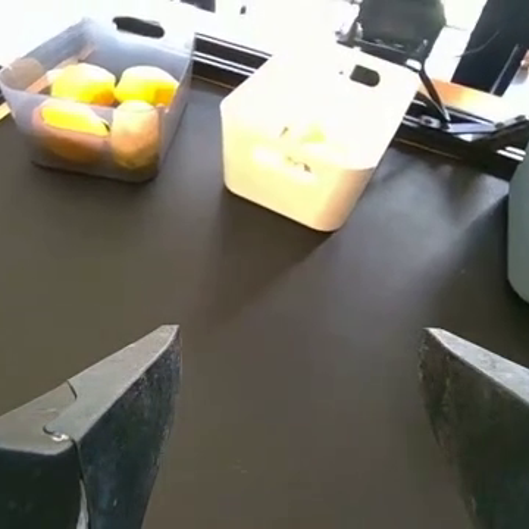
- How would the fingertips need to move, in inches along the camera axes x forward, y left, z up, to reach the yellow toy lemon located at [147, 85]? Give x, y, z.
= (14.3, 4.2, 7.9)
